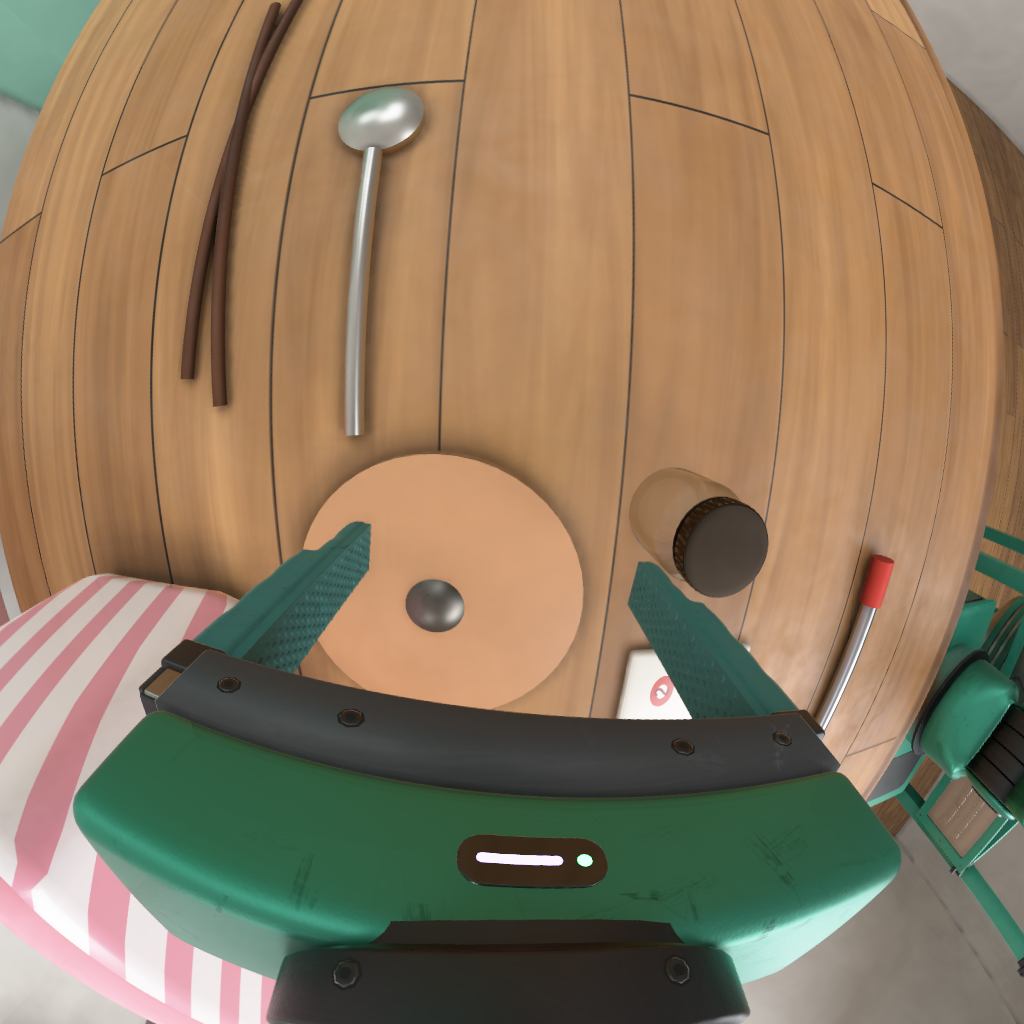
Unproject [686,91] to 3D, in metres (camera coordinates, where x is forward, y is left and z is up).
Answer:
(0.189, -0.123, 0.296)

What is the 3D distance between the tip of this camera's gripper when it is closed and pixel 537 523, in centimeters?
5.0

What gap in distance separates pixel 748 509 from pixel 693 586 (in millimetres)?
44

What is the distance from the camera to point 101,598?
0.203 m

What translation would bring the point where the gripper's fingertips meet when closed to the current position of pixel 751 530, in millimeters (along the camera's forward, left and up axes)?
(-22, -117, 17)

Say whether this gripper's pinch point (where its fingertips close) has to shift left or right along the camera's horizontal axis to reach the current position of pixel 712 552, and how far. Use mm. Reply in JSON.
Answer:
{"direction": "right", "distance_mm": 96}

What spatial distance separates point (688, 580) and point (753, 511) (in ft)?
0.147

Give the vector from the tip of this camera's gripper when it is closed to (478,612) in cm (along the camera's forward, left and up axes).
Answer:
(5.1, 1.6, -3.4)

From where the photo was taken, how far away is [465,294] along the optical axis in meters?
0.230

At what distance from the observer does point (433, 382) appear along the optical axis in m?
0.242

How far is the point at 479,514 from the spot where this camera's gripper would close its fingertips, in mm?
48

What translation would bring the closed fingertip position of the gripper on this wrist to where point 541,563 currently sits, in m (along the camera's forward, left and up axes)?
(0.048, -0.021, -0.004)

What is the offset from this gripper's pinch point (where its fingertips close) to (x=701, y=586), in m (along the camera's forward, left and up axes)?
(-0.015, -0.093, -0.009)

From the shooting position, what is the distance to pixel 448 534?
0.247 metres

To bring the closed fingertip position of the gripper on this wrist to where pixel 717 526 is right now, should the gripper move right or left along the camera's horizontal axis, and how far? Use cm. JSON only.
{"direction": "right", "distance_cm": 9.7}

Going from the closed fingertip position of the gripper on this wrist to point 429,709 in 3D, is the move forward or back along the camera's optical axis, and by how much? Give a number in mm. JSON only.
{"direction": "back", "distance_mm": 136}

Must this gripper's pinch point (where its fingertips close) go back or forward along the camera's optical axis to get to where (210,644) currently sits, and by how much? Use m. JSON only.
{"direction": "back", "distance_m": 0.120}

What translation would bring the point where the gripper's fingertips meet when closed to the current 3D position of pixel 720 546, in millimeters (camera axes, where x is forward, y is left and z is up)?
(-20, -100, 10)

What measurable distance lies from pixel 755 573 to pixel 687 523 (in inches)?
1.80

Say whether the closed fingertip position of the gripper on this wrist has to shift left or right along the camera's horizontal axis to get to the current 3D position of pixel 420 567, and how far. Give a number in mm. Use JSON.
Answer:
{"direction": "left", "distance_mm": 49}
